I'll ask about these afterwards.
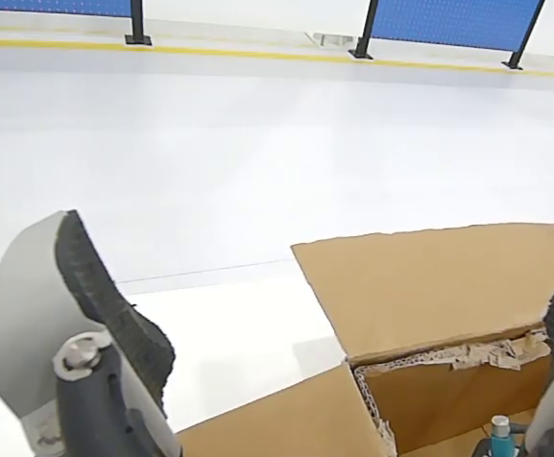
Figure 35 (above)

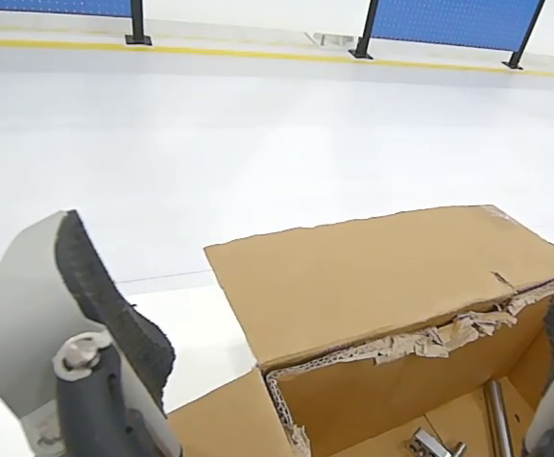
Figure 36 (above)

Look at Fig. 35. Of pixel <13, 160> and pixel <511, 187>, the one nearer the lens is pixel <13, 160>.
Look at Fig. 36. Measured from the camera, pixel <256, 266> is 33 centimetres away.
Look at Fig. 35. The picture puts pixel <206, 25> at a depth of 274 centimetres.
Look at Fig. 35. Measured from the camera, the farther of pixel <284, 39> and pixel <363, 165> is pixel <284, 39>.
